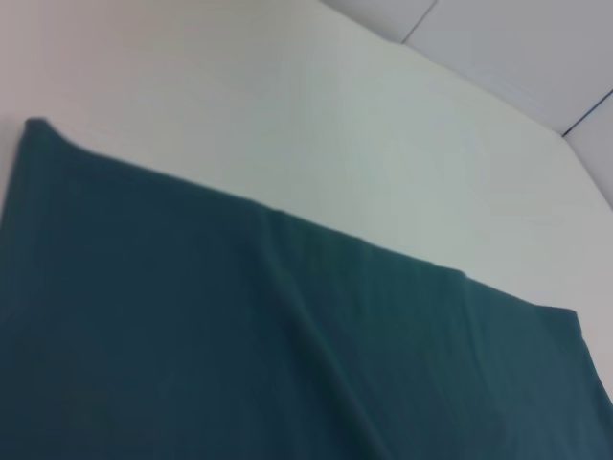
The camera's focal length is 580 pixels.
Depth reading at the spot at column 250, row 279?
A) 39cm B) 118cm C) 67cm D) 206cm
A)
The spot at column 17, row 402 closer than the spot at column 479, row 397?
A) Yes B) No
A)
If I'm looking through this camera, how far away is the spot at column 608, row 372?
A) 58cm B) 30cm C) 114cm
A)
